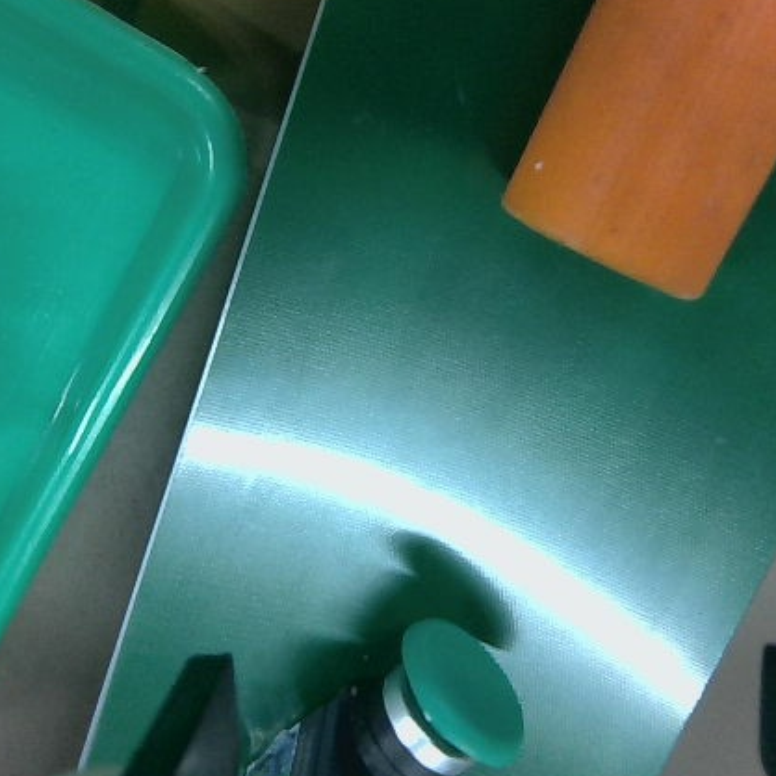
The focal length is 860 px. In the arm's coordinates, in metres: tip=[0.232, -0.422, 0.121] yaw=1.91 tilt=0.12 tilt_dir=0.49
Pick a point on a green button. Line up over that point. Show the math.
Green button: at (465, 693)
Spot straight below the gripper: (472, 537)
Offset right in the picture ≈ -0.003 m
Offset up in the picture ≈ -0.031 m
Picture right, in the arm's axes = (cos(yaw), sin(yaw)) = (cos(1.91), sin(1.91)) = (-0.333, 0.943)
Picture up, in the arm's axes = (-sin(yaw), cos(yaw)) = (-0.943, -0.333)
Move = offset right · picture right + offset up · picture up = -0.003 · (-0.333, 0.943) + (-0.031) · (-0.943, -0.333) = (0.030, 0.007) m
Goal = tip + move = (0.232, -0.422) + (0.030, 0.007) = (0.262, -0.415) m
Distance to move = √(0.030² + 0.007²) = 0.031 m
Lined up before moving (within 0.02 m)? 0.031 ≥ 0.02, so no
